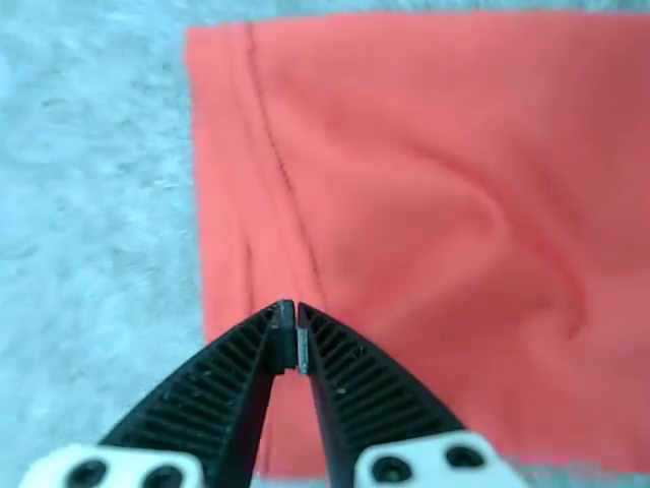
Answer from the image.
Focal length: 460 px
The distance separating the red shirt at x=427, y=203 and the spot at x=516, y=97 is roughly 4.0cm.
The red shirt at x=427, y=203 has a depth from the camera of 14.2cm.
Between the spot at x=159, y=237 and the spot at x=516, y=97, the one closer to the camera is the spot at x=516, y=97.
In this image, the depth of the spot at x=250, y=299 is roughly 15.4cm.
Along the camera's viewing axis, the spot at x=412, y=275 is 14.6cm out.
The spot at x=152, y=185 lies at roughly 16.0cm from the camera.
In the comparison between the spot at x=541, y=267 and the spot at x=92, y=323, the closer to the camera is the spot at x=541, y=267.
